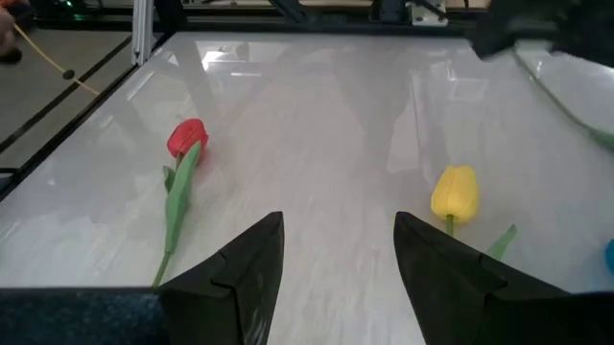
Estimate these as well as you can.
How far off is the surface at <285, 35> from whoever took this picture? 0.507m
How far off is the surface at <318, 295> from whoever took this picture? 0.221m
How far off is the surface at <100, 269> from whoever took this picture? 0.245m
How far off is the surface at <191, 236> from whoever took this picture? 0.261m
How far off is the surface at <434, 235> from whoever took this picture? 0.084m
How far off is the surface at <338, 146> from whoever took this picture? 0.323m
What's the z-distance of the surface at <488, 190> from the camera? 0.273m
